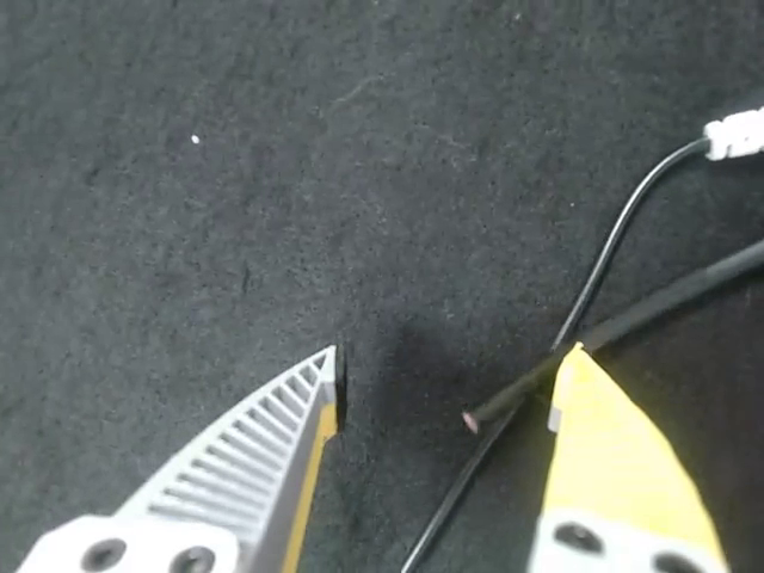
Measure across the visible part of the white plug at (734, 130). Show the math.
Physical span ~ 1.0 cm
Edges: (732, 114), (739, 157)
Span in pixels = sqrt((739 - 732)**2 + (157 - 114)**2) = 44 px
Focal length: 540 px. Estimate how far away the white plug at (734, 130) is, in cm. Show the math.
Depth = focal length * physical span / span in pixels = 540 * 1.0 / 44 = 12.3 cm
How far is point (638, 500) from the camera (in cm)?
8.0
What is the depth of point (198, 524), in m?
0.078
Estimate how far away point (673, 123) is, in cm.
13.4
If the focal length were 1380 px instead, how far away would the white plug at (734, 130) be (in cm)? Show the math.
Depth = focal length * physical span / span in pixels = 1380 * 1.0 / 44 = 31.4 cm
